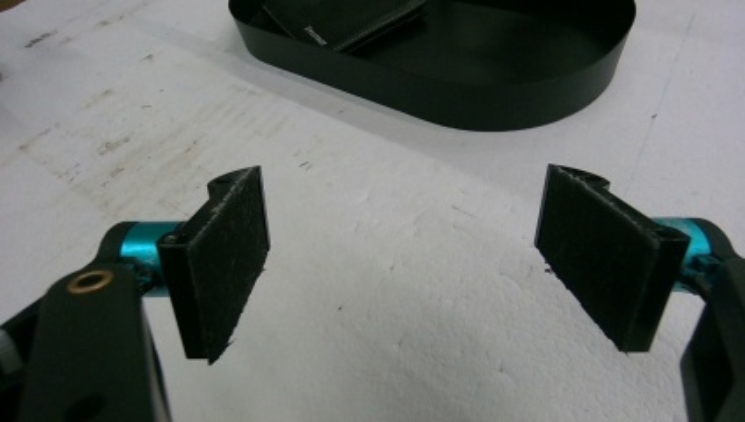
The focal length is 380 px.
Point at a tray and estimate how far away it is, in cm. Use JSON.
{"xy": [498, 65], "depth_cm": 24.5}
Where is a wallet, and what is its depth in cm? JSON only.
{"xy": [334, 23], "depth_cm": 28.2}
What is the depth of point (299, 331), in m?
0.158
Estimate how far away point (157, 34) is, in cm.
35.6
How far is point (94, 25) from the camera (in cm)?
39.4
